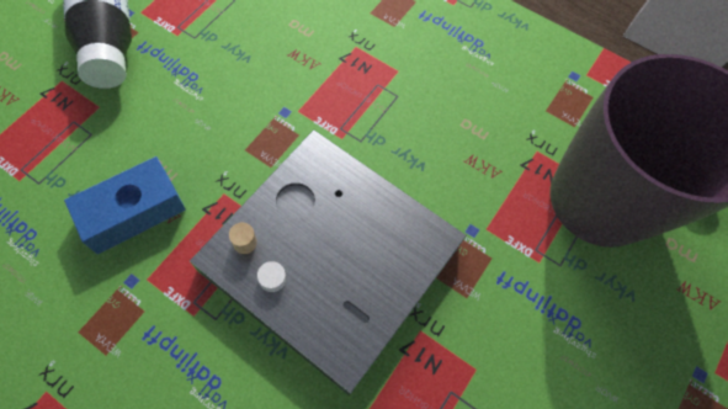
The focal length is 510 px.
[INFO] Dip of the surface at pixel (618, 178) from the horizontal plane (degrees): 87
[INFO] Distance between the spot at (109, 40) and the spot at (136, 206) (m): 0.12
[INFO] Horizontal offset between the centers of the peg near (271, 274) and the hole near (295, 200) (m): 0.05
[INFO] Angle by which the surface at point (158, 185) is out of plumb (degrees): 90
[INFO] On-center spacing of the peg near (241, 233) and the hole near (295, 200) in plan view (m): 0.04
